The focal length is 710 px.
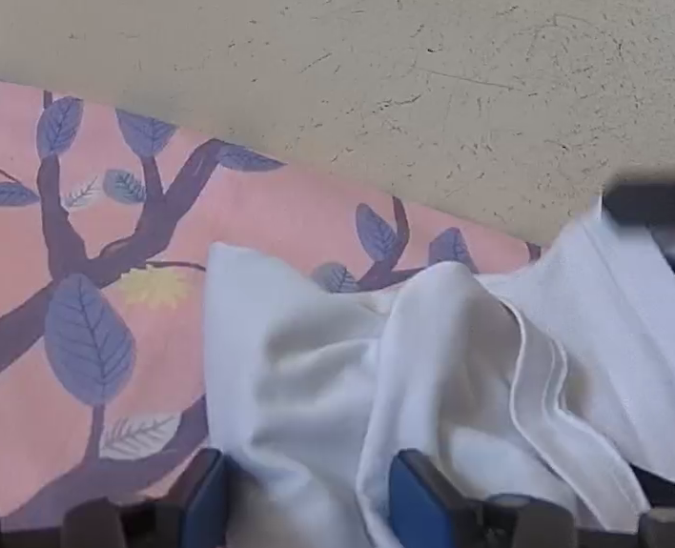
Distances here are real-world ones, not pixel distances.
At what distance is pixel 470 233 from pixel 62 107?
0.188 m

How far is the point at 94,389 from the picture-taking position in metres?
0.181

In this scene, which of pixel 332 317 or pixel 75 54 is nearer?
pixel 332 317

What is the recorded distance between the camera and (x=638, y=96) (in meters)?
0.288

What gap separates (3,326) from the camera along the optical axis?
191 millimetres

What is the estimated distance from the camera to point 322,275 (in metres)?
0.257

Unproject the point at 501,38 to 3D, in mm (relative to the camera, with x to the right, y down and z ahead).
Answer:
(69, -98, 278)

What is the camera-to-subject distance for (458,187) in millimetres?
316

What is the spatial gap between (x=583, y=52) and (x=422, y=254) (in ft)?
0.368

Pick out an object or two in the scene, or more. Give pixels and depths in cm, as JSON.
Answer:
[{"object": "small white garment", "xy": [349, 373], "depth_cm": 16.7}]

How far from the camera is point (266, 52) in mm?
285

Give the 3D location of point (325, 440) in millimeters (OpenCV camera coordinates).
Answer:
(-2, 36, 151)

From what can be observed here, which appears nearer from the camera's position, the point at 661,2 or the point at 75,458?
the point at 75,458

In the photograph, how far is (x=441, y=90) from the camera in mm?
292

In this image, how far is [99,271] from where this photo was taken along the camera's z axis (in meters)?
0.226

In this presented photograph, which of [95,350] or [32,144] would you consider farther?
[32,144]

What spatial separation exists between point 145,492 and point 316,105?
190 millimetres

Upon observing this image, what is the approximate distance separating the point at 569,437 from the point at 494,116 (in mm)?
172
